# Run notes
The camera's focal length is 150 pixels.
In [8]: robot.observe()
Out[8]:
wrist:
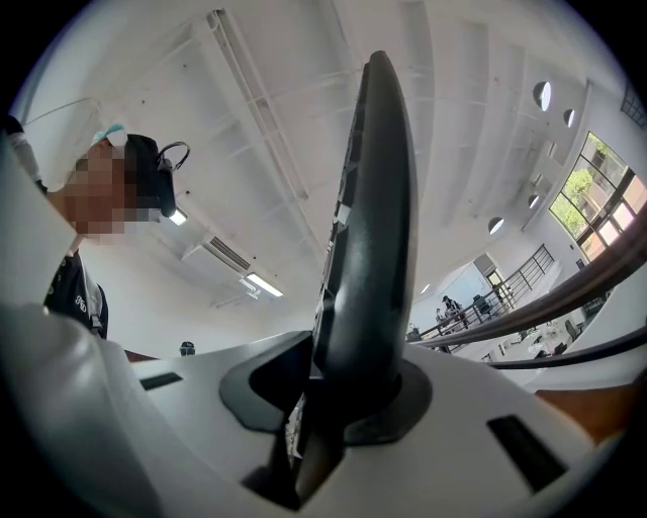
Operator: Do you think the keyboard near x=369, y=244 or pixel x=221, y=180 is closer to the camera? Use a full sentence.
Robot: Between the keyboard near x=369, y=244 and pixel x=221, y=180, the one more in the foreground is the keyboard near x=369, y=244.
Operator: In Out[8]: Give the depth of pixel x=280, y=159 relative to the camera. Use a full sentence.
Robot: The estimated depth of pixel x=280, y=159 from the camera is 182 cm.
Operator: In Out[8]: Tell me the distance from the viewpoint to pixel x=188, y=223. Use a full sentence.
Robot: From the lens, pixel x=188, y=223 is about 195 cm away.
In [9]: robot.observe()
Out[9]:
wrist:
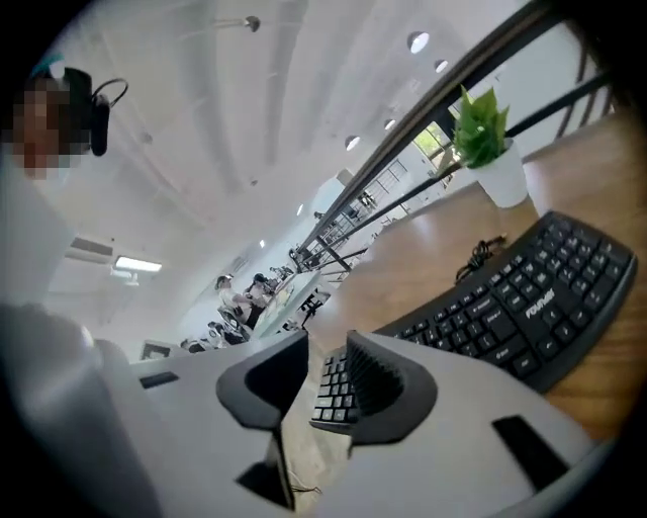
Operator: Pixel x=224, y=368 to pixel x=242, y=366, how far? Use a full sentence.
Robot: The straight-line distance between pixel x=224, y=368 and pixel x=242, y=366 is 1 cm.
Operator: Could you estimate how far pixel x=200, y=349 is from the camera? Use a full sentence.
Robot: Pixel x=200, y=349 is at a depth of 248 cm.
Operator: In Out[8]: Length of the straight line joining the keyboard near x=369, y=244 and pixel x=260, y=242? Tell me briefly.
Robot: Straight-line distance, the keyboard near x=369, y=244 to pixel x=260, y=242: 319 cm.
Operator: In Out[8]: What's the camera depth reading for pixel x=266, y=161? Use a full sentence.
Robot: The depth of pixel x=266, y=161 is 182 cm.
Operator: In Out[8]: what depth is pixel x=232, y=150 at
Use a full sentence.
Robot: The range from the camera to pixel x=232, y=150 is 156 cm.
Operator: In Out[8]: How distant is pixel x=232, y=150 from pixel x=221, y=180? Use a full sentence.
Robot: The Euclidean distance from pixel x=221, y=180 to pixel x=232, y=150 measures 46 cm.
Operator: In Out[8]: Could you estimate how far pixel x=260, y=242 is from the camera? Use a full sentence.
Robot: Pixel x=260, y=242 lies at roughly 293 cm from the camera.
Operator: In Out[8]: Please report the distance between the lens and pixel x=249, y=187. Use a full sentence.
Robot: The z-distance from the camera to pixel x=249, y=187 is 204 cm.
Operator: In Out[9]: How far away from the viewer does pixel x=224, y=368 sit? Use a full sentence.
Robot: Pixel x=224, y=368 sits 5 cm from the camera.
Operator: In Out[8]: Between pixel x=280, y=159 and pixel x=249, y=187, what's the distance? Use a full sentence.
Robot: distance from pixel x=280, y=159 to pixel x=249, y=187 is roughly 64 cm
